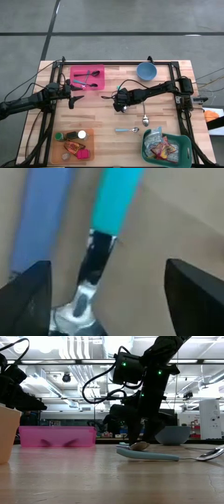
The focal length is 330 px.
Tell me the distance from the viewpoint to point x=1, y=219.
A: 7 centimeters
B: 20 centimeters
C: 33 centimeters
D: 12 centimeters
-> D: 12 centimeters
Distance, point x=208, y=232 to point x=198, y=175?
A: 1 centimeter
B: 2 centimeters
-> B: 2 centimeters
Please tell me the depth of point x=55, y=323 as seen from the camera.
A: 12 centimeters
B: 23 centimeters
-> A: 12 centimeters
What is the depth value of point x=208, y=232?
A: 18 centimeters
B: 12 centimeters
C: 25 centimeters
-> B: 12 centimeters
